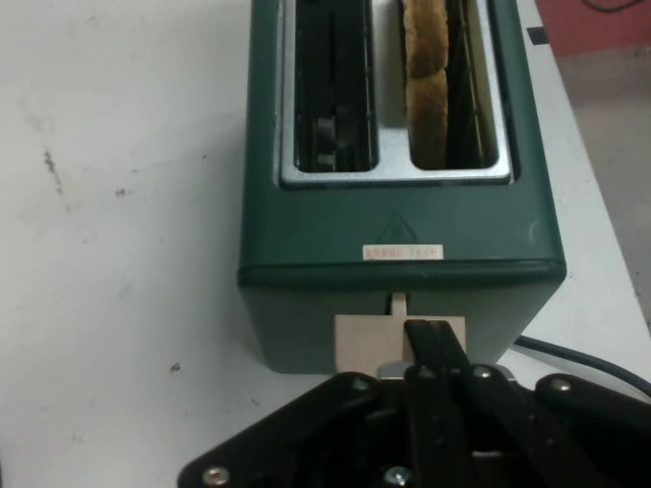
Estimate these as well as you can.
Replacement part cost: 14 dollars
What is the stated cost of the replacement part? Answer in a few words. 14 dollars
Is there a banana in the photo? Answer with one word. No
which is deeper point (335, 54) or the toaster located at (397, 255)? point (335, 54)
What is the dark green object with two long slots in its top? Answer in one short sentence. It is a toaster.
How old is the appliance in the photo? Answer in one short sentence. The photo doesn't show how old it is, so I can't tell.
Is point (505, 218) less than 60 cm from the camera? yes
